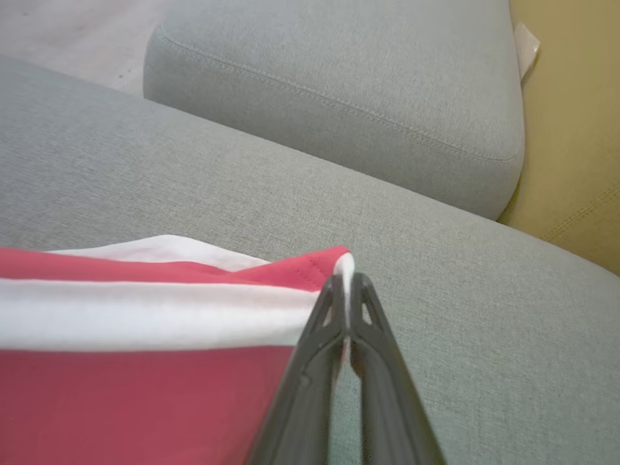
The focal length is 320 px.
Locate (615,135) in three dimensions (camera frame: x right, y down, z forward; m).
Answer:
(0.340, -0.110, 0.322)

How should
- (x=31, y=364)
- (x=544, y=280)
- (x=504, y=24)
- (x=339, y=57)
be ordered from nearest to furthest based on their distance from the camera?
(x=31, y=364)
(x=544, y=280)
(x=339, y=57)
(x=504, y=24)

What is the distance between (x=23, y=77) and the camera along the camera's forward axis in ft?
1.020

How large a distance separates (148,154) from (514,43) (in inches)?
27.47

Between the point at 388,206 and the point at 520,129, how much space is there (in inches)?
12.61

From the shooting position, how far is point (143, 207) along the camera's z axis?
0.231m

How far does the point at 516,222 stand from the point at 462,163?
0.455ft

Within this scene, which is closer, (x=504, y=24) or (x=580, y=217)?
(x=580, y=217)

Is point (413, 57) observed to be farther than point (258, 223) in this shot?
Yes

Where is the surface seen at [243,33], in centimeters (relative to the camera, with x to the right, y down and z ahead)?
(-8.5, -26.0, 44.2)

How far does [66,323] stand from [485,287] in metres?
0.261

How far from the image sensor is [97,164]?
251 millimetres

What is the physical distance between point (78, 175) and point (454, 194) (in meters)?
0.415

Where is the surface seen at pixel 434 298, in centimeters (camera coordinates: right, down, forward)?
(9.0, 4.7, 22.0)

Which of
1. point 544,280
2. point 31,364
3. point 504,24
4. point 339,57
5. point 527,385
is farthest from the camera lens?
point 504,24

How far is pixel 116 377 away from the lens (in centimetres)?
14.3

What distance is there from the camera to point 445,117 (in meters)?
0.414

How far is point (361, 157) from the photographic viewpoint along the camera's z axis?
1.420ft

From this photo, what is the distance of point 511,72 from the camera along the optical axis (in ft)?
1.702

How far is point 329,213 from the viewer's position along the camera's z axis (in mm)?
255

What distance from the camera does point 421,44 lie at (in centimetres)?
48.0

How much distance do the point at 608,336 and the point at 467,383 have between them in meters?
0.151
